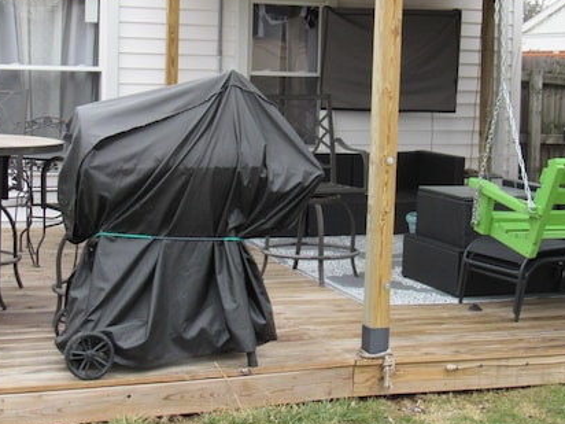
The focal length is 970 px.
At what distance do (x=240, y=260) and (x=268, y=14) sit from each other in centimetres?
459

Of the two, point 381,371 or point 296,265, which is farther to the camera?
point 296,265

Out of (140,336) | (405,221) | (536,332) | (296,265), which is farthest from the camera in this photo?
(405,221)

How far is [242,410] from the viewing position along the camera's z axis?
397 cm

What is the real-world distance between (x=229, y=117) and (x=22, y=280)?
7.36 ft

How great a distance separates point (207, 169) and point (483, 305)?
7.12ft

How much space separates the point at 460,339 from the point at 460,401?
41cm

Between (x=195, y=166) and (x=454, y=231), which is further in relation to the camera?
(x=454, y=231)

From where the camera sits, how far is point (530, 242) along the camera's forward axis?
14.9 ft

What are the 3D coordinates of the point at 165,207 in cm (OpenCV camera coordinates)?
(-47, -2, 389)

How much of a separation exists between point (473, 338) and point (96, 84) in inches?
166

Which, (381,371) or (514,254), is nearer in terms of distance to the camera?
(381,371)

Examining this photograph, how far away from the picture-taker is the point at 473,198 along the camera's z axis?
5214 millimetres

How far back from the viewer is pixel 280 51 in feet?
26.9

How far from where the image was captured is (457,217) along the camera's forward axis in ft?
17.9

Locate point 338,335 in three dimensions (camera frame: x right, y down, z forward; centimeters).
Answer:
(27, 59, 465)

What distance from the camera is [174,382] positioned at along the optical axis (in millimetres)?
3913

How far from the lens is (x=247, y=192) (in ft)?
13.0

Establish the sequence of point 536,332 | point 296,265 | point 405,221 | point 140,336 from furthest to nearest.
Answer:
point 405,221, point 296,265, point 536,332, point 140,336

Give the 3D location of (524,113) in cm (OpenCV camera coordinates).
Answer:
(257, -105, 1021)

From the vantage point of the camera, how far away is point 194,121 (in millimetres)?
4003

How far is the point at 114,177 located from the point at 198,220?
37 centimetres

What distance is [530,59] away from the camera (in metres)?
10.6
